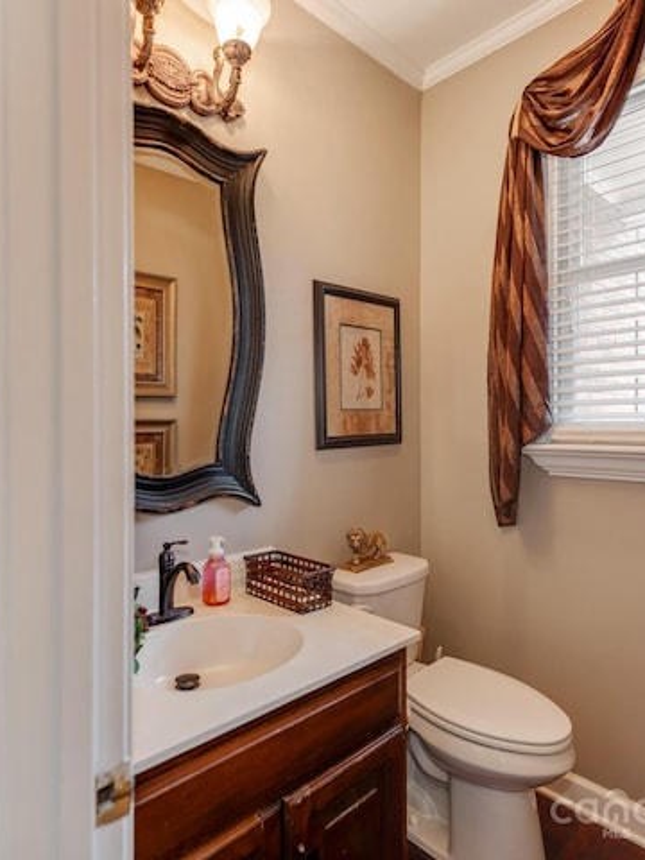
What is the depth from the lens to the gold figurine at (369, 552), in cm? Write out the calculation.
Opposite edges: (345, 561), (390, 561)
True size across the view ~ 15.3 cm
Apparent size = 390 - 345 = 45 px
Focal length ~ 530 px
Distance from the camera = focal length * true size / apparent size = 530 * 15.3 / 45 = 180.2 cm
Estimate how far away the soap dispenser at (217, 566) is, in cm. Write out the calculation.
Opposite edges: (216, 535), (216, 606)
True size across the view ~ 18.7 cm
Apparent size = 606 - 535 = 71 px
Distance from the camera = focal length * true size / apparent size = 530 * 18.7 / 71 = 139.6 cm
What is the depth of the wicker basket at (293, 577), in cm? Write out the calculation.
Opposite edges: (244, 568), (331, 594)
True size across the view ~ 24.2 cm
Apparent size = sqrt((331 - 244)**2 + (594 - 568)**2) = 91 px
Distance from the camera = focal length * true size / apparent size = 530 * 24.2 / 91 = 140.9 cm
